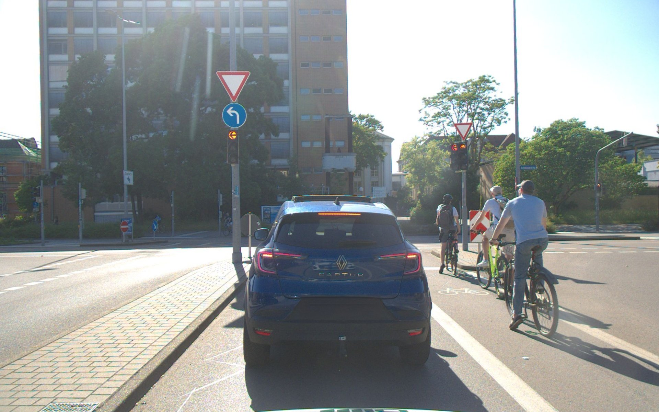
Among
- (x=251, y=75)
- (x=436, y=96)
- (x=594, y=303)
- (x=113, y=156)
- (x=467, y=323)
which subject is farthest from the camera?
(x=436, y=96)

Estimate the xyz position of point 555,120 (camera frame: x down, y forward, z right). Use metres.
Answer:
(-6.61, 46.66, 18.56)

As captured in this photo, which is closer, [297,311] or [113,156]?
[297,311]

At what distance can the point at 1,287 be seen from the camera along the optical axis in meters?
11.8

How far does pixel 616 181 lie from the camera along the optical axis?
48.2 m

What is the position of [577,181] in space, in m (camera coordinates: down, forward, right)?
(-1.51, 41.36, 18.07)

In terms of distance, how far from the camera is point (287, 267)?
4911mm

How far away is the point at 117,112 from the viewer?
49.0 metres

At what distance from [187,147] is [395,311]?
157ft

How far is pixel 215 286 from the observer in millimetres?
9568

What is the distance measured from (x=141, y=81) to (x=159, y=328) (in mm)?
50204

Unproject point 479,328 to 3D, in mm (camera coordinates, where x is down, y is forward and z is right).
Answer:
(1542, 7147, 1867)

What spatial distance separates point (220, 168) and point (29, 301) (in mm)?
55169

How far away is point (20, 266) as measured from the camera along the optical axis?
16.5 m

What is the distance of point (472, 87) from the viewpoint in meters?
68.6

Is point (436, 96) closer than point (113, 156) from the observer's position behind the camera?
No

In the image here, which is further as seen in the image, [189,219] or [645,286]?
[189,219]

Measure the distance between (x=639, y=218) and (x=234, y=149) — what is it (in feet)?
118

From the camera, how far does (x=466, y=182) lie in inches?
1523

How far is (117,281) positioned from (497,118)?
63.9m

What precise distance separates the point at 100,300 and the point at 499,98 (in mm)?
66679

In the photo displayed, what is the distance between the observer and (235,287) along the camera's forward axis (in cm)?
950

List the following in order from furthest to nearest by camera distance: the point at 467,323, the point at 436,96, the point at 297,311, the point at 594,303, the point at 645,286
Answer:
the point at 436,96 → the point at 645,286 → the point at 594,303 → the point at 467,323 → the point at 297,311
